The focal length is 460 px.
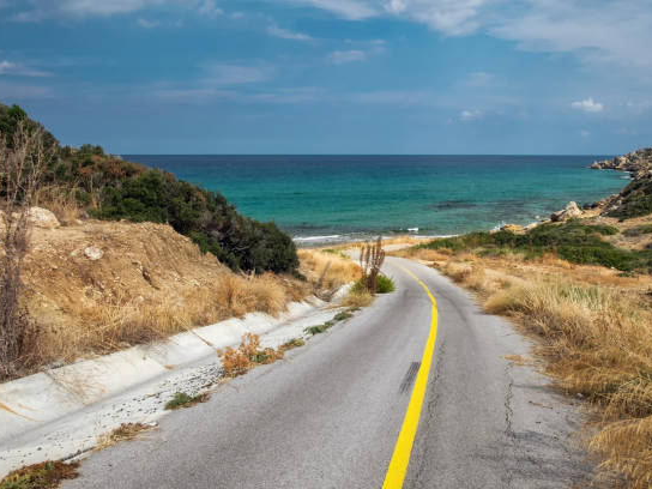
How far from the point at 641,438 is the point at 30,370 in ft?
21.8

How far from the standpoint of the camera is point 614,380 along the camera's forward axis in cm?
565

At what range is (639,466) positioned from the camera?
3.68 metres

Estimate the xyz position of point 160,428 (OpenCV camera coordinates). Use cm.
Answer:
(-171, 189, 474)

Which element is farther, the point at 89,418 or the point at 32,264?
the point at 32,264

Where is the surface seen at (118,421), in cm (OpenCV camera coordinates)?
(-223, 189, 494)

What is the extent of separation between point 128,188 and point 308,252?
1394cm

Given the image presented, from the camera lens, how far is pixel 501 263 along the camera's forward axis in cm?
2968

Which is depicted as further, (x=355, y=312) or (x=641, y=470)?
(x=355, y=312)

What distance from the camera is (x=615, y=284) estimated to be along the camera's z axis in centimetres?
2038

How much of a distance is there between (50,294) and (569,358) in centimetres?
850

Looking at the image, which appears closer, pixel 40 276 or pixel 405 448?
pixel 405 448

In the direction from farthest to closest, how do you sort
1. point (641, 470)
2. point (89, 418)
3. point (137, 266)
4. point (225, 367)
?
point (137, 266) > point (225, 367) > point (89, 418) > point (641, 470)

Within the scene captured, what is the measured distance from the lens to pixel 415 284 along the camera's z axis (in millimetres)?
22095

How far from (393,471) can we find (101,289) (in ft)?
22.3

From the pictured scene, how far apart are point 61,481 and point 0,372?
7.64 ft

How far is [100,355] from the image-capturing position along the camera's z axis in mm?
6584

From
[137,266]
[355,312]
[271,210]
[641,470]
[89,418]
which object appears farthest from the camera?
[271,210]

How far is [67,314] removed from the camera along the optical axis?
7391mm

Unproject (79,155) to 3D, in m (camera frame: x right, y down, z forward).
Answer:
(-8.63, -3.13, 16.21)

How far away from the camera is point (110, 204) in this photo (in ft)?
42.3

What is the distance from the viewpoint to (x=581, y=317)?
8.43 meters

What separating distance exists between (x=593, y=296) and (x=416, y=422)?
797 cm
